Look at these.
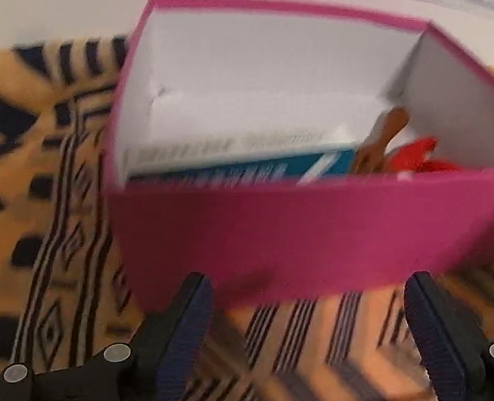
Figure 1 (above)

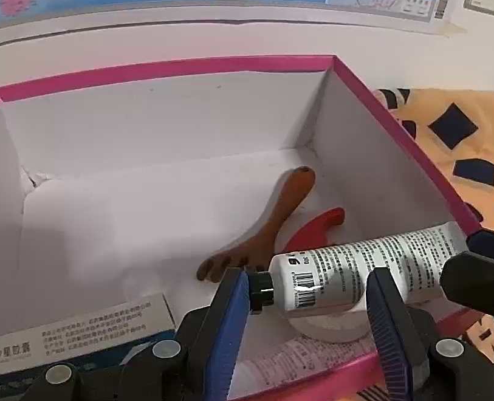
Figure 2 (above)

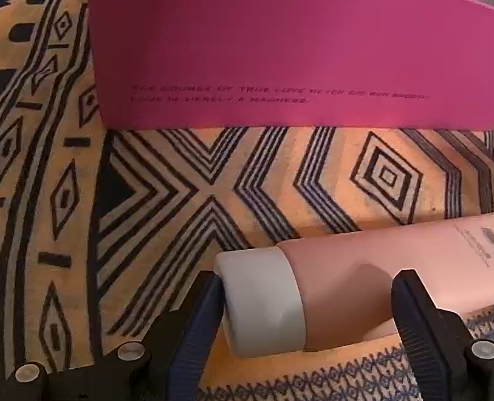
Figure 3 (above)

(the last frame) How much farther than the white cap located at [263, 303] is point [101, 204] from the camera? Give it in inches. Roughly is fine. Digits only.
2
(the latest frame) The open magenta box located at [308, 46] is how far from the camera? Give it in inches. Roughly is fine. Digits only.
7
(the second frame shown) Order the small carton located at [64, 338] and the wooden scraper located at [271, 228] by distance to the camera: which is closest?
small carton
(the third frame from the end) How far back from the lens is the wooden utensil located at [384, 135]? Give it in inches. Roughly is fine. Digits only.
13
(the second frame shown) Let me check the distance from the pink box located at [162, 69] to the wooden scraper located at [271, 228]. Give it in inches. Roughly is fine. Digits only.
6
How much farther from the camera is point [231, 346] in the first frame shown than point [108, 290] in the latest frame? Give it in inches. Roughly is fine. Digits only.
2
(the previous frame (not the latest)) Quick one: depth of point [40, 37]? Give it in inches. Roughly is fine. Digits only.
10
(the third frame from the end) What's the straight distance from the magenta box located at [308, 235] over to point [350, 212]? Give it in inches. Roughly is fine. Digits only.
1
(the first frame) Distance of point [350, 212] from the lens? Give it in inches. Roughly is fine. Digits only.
6
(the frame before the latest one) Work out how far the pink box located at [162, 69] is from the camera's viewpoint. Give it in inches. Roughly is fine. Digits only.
11
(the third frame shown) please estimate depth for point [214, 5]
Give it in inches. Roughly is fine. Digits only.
6
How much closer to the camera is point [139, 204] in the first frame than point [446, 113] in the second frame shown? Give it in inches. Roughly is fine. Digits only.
10
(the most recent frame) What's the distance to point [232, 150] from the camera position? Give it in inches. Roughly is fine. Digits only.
8
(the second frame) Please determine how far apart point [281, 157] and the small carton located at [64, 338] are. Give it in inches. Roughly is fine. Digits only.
11
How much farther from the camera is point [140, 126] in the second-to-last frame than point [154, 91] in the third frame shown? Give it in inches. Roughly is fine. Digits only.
5
